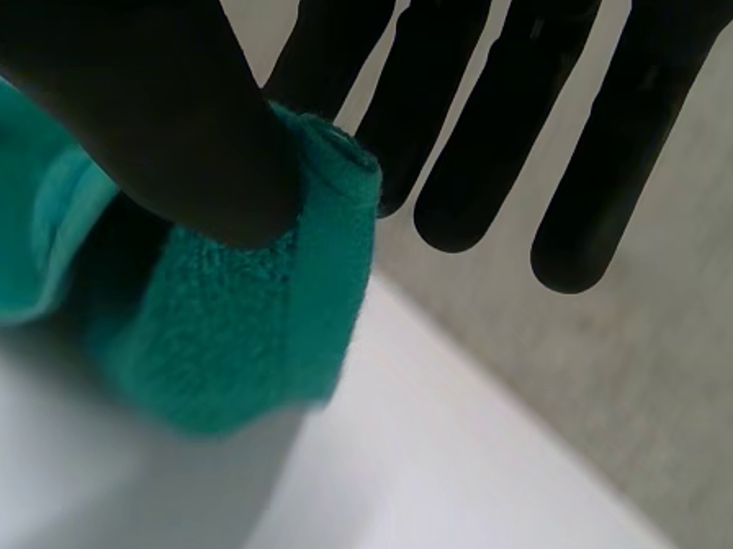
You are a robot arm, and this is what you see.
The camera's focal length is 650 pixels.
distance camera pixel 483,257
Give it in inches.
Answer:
24.9 in
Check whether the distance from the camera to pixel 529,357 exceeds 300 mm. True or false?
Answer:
True
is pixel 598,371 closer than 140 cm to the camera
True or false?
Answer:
True
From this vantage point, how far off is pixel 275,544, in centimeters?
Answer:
29.0 cm
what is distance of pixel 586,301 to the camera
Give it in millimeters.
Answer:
606 mm
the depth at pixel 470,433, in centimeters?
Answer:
52.2 cm
